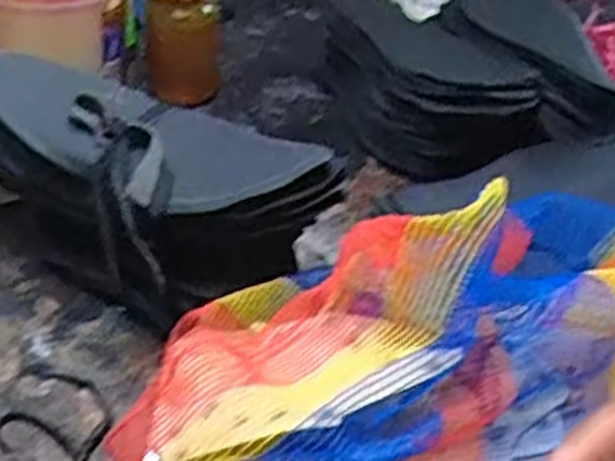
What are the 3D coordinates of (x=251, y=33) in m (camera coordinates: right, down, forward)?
(-0.060, -0.212, 0.922)

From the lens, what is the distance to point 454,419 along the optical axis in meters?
0.384

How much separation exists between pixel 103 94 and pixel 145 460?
21.1 centimetres

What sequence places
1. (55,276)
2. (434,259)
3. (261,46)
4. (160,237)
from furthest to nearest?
(261,46)
(55,276)
(160,237)
(434,259)

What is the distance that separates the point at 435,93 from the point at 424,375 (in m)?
0.313

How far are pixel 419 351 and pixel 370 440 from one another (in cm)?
4.5

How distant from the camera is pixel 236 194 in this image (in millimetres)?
434

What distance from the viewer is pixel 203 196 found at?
0.439 meters

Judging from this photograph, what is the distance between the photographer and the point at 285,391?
15.30 inches

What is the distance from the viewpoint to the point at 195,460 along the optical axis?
379mm

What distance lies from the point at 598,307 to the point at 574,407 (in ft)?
0.172

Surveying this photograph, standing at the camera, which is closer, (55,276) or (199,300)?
(199,300)

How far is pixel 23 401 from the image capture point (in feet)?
1.535

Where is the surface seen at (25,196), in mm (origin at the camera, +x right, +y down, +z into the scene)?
(-172, -20, 521)

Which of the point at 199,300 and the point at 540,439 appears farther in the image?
the point at 199,300

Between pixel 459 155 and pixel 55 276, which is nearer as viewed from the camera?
pixel 55 276

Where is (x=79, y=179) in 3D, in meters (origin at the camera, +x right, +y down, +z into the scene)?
(-0.128, -0.029, 0.480)

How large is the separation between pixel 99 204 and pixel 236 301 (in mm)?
101

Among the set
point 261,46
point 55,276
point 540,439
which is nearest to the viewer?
point 540,439

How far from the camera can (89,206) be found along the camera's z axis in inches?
19.21

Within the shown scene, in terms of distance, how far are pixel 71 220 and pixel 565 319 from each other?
11.26 inches

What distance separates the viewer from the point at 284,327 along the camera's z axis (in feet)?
1.422

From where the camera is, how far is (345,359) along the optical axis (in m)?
0.394
